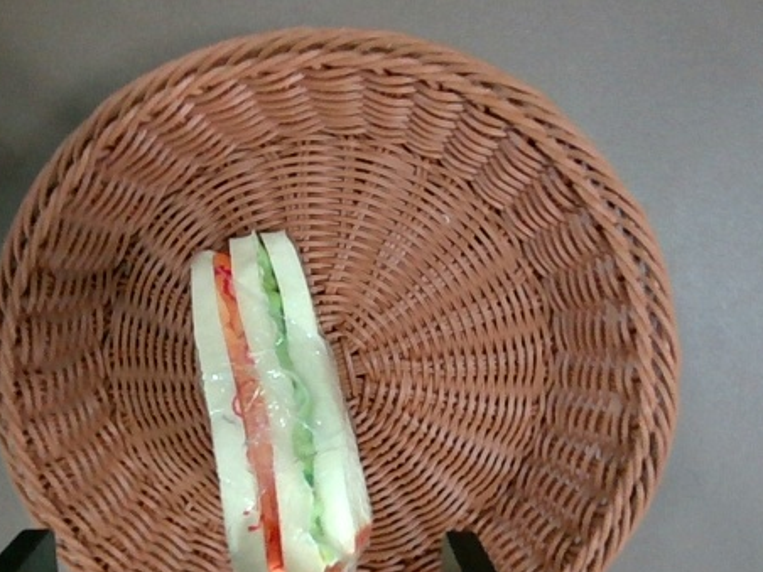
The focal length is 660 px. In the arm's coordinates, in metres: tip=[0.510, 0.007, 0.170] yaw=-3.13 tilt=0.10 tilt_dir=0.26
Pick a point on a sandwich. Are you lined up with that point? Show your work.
Sandwich: at (274, 422)
Going straight down, the gripper lands at: (287, 438)
Gap right in the image ≈ -0.005 m
Gap up in the image ≈ 0.004 m
Image right, in the arm's axes = (cos(yaw), sin(yaw)) = (cos(-3.13), sin(-3.13)) = (-1.000, -0.012)
Image up, in the arm's axes = (-sin(yaw), cos(yaw)) = (0.012, -1.000)
Move = gap right × image right + gap up × image up = -0.005 × (-1.000, -0.012) + 0.004 × (0.012, -1.000) = (0.005, -0.004) m
Target = tip + move = (0.510, 0.007) + (0.005, -0.004) = (0.515, 0.003) m
Distance to move = √(0.005² + (-0.004)²) = 0.006 m
Lined up (within 0.02 m)? 0.006 < 0.02, so yes
